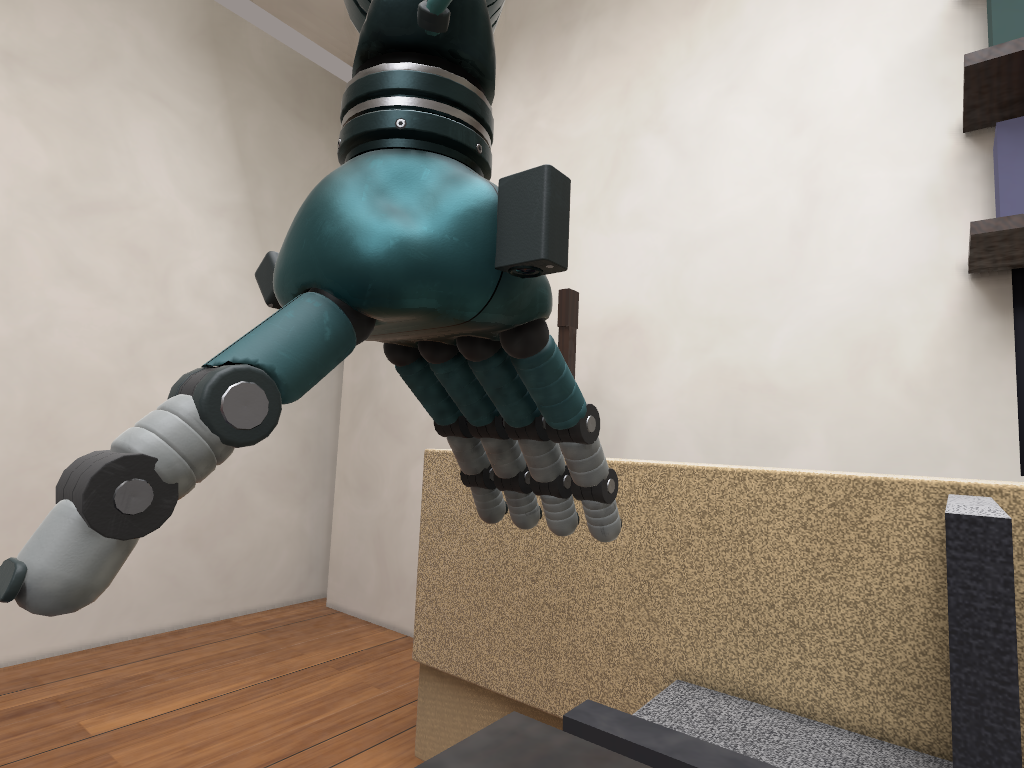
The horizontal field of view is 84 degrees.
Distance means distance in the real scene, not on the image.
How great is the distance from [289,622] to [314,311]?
3.057 meters

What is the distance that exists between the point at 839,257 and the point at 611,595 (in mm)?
1257

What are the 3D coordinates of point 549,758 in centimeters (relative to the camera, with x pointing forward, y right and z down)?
(34.9, 2.3, 22.9)

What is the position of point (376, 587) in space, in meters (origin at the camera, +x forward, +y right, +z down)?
(2.851, -0.677, 1.017)

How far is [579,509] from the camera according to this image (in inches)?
51.03

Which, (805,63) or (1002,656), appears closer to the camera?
(1002,656)

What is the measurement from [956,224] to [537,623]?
155.1 centimetres

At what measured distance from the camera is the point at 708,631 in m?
1.096

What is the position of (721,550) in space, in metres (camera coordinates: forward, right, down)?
(1.097, 0.403, 0.320)

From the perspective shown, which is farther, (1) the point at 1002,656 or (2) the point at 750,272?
(2) the point at 750,272

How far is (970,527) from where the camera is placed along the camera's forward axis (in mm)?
554

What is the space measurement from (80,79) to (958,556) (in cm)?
324.0

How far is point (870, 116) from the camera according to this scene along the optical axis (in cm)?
172.5

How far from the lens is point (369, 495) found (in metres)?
2.958

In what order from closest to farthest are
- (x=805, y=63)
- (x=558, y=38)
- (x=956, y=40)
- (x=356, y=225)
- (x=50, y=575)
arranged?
(x=50, y=575)
(x=356, y=225)
(x=956, y=40)
(x=805, y=63)
(x=558, y=38)

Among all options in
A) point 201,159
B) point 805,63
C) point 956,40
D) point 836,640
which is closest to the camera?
point 836,640

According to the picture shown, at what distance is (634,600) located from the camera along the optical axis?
1194mm

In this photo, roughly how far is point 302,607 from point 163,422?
329.8 centimetres

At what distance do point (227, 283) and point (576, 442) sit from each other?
303.6cm

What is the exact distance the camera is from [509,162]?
2605 millimetres

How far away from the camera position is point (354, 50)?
316.6 cm

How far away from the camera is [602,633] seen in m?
1.230

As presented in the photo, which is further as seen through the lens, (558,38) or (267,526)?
(267,526)
